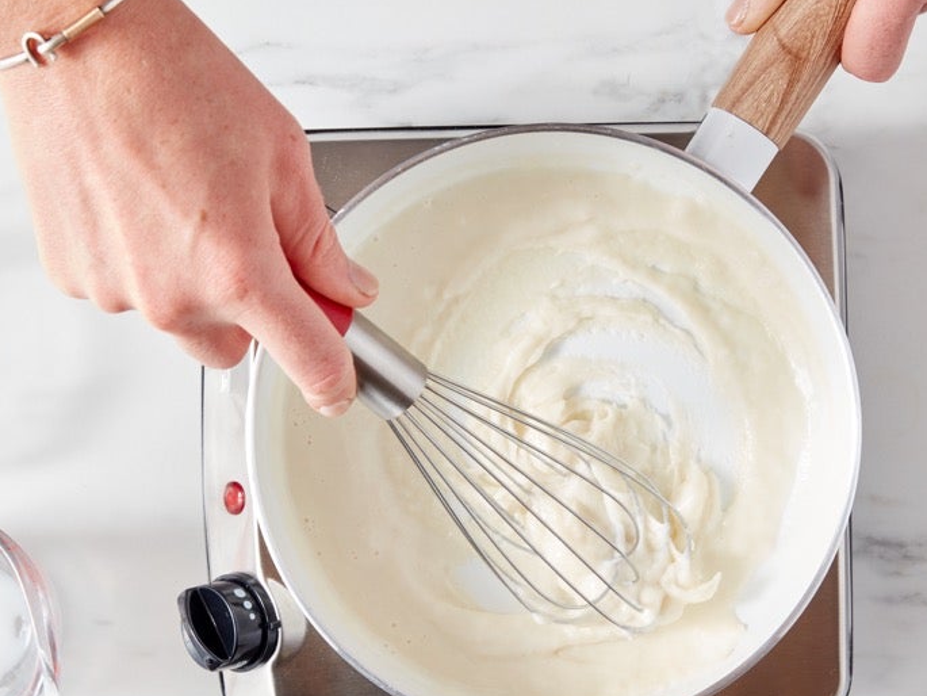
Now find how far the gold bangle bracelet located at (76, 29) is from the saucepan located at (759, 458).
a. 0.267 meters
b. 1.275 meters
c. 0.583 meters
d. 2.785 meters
a. 0.267 meters
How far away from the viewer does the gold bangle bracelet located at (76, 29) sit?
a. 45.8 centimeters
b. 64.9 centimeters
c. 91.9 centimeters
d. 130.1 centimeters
a. 45.8 centimeters
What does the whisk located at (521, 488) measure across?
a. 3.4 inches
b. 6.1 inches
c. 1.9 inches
c. 1.9 inches
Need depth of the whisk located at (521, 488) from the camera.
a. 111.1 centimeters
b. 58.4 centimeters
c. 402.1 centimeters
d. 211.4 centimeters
b. 58.4 centimeters
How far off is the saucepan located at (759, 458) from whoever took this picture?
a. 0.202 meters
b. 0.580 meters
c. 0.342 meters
b. 0.580 meters
